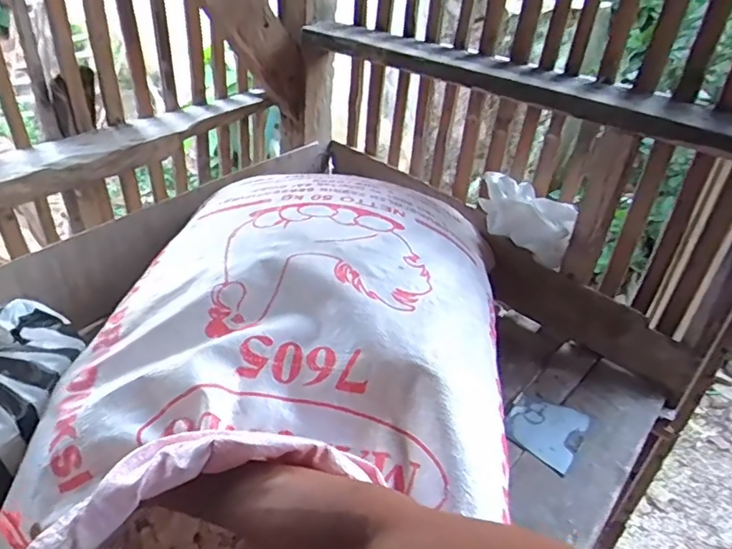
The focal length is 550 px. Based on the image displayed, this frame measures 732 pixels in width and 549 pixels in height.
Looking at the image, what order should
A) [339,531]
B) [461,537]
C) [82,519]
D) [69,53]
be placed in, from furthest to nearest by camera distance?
[69,53] > [82,519] > [339,531] > [461,537]

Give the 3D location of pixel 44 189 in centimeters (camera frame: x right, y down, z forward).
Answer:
(-46.1, -12.1, 79.0)

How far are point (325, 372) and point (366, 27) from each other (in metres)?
0.723

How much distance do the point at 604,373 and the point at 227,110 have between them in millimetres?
790

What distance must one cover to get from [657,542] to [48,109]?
170.3 cm

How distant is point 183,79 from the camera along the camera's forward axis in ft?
3.196

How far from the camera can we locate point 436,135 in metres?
1.002

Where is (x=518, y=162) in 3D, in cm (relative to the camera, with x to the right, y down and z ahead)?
(25.8, -18.9, 93.3)

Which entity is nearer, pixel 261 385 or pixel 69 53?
pixel 261 385

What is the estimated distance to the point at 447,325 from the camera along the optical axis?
0.591 meters

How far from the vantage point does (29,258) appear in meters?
0.806

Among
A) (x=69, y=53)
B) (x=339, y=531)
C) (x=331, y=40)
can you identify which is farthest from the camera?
(x=331, y=40)

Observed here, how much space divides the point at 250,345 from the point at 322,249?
0.478 ft

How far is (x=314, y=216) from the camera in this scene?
0.703 meters

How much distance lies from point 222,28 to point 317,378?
26.74 inches

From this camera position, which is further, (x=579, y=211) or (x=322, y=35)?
(x=322, y=35)

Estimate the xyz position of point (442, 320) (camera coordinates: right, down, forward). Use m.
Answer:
(0.083, 0.050, 0.594)

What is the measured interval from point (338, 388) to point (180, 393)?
5.94 inches

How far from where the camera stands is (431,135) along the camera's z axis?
100.6 cm

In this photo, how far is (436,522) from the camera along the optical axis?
0.362 metres

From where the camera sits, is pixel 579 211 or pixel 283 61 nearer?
pixel 579 211

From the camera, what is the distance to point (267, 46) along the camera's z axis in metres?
0.972

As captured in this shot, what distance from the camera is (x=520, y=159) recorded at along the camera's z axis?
0.928 meters
